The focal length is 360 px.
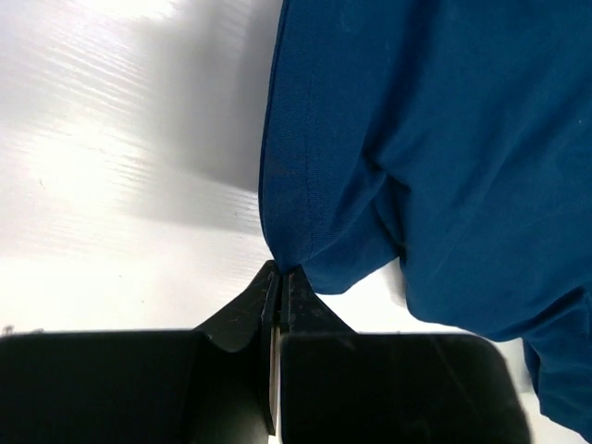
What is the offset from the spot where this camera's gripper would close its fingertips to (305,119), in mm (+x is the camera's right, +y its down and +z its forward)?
(9, -65, 14)

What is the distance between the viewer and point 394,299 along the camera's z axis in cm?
28.7

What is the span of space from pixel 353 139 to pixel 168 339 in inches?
6.57

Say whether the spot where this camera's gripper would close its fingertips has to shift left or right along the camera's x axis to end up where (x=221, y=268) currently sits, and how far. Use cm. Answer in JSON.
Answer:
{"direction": "left", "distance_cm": 4.4}

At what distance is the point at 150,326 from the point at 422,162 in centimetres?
20.2

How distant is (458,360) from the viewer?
32 millimetres

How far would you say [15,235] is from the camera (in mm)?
189

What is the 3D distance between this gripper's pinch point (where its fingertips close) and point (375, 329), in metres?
0.177

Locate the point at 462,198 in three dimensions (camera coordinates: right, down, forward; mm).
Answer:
(105, -18, 231)

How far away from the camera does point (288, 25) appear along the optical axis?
0.147 m

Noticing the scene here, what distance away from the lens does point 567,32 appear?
0.641 feet

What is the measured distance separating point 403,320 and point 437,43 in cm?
21.0

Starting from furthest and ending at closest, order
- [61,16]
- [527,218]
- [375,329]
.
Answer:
[375,329], [527,218], [61,16]

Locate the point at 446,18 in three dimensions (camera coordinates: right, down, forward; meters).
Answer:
(0.073, -0.103, 0.177)

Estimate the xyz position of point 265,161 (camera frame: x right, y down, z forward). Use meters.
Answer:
(-0.014, -0.029, 0.160)

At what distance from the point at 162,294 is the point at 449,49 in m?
0.217

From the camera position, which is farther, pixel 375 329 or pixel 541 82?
pixel 375 329

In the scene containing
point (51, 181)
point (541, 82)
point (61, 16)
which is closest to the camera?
point (61, 16)

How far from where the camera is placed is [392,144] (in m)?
0.199

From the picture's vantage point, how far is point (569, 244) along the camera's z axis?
0.945 feet

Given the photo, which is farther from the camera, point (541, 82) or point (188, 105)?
point (541, 82)

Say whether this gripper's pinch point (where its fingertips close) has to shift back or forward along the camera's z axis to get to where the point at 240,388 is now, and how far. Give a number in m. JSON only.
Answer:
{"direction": "back", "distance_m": 0.098}

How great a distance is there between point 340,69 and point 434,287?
0.585 ft

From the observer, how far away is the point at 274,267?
0.131m

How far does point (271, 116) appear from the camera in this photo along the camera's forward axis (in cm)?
15.5

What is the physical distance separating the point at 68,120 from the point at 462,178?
0.220 metres

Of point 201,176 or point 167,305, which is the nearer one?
point 201,176
